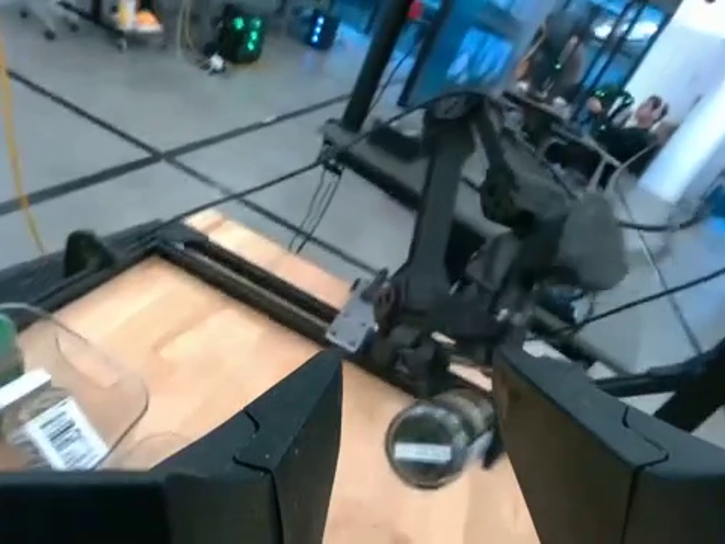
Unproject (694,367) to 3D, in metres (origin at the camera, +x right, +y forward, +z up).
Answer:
(0.385, 0.555, -0.111)

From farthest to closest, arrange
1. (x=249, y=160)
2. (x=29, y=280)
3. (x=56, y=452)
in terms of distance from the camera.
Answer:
1. (x=249, y=160)
2. (x=29, y=280)
3. (x=56, y=452)

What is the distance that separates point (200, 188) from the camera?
102.45 inches

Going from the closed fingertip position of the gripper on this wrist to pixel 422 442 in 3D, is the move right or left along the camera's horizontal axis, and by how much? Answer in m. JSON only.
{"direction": "right", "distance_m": 0.030}

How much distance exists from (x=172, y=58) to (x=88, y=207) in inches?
96.66

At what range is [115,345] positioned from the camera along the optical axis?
56.4 centimetres

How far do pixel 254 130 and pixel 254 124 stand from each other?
10.2 centimetres

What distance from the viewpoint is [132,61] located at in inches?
142.92

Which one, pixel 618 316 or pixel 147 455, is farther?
pixel 618 316

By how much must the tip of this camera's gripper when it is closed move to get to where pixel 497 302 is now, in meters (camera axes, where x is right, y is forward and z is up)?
(0.110, 0.328, -0.008)

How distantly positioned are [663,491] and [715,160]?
5841mm

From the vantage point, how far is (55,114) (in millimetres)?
2642

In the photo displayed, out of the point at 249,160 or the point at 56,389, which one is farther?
the point at 249,160

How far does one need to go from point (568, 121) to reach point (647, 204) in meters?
2.42

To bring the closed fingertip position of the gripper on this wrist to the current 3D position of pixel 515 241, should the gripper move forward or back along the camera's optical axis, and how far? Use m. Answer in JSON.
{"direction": "forward", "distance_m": 0.344}

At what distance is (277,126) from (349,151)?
291.7 centimetres

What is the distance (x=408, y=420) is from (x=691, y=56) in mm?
5503

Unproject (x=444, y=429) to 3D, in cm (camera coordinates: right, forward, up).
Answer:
(5.7, 33.8, -11.0)

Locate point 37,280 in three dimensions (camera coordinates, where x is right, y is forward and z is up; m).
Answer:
(-0.631, 0.950, -0.016)

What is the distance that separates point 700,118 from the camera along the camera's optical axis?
15.097ft

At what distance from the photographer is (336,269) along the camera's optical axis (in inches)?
99.29

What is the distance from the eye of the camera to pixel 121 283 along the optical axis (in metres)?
0.65

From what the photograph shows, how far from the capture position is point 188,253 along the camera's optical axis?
722mm

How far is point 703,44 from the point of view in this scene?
438.9cm

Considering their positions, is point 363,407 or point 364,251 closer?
point 363,407

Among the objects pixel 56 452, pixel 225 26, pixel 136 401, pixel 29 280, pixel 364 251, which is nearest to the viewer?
pixel 56 452

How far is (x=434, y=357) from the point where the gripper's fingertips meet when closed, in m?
0.54
